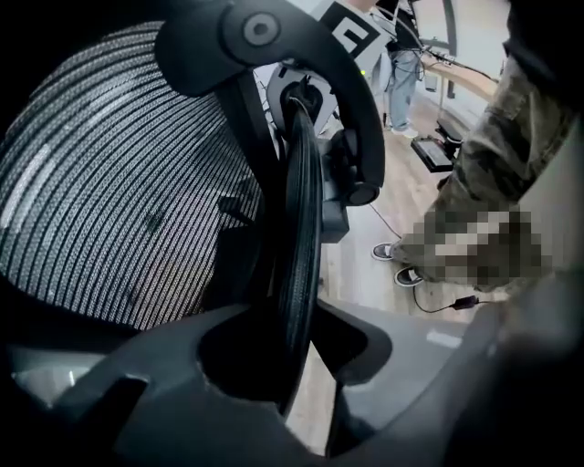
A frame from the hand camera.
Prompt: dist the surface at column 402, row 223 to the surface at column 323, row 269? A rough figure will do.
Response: approx. 637 millimeters

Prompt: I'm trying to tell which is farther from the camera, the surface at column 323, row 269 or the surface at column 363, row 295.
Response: the surface at column 323, row 269

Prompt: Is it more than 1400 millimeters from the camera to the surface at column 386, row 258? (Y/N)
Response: N

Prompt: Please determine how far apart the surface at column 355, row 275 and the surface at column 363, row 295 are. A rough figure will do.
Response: approx. 134 millimeters

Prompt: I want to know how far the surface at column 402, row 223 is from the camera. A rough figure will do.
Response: approx. 794 millimeters

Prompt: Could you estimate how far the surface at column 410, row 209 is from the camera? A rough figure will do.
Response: approx. 802 millimeters

